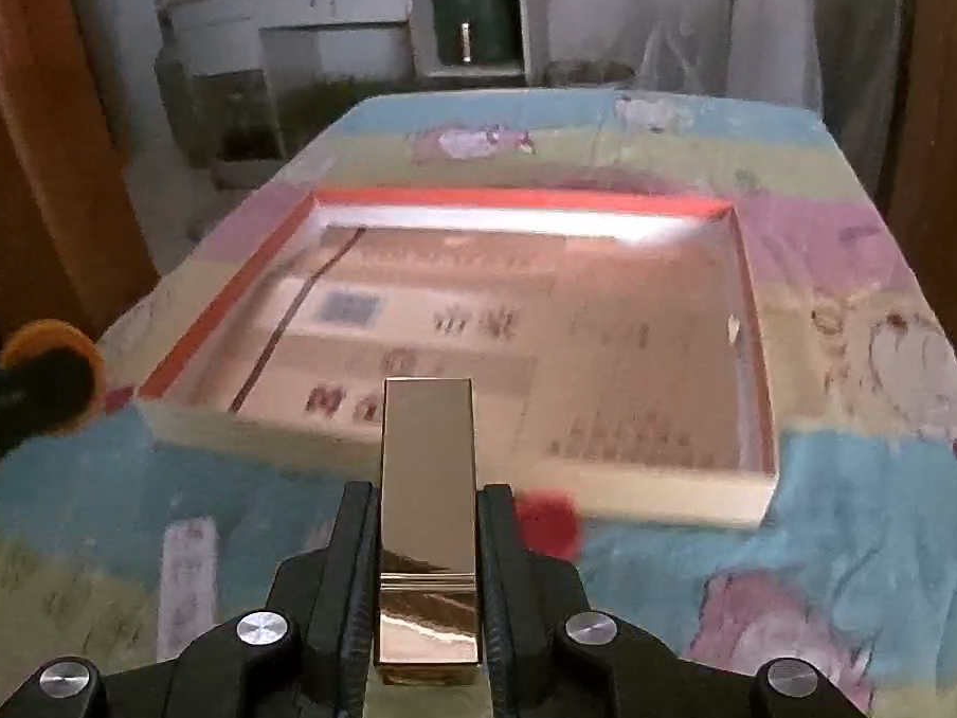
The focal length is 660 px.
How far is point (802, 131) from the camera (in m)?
0.567
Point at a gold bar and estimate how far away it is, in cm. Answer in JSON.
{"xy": [430, 604], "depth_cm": 10.1}
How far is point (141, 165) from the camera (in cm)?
264.1
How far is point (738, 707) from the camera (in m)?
0.065
